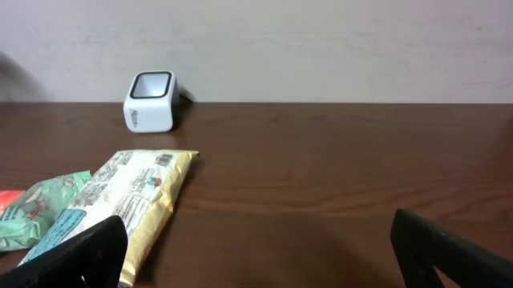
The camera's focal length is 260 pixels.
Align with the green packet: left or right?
Left

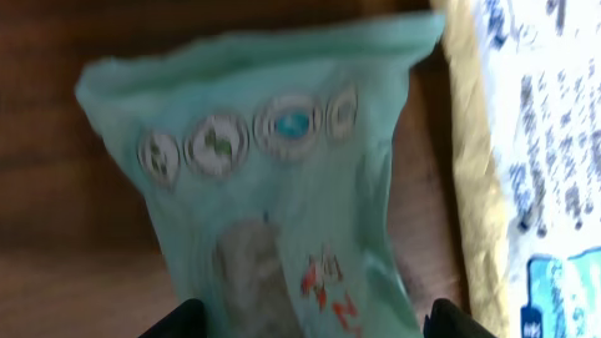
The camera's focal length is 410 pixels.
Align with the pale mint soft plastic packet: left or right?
Left

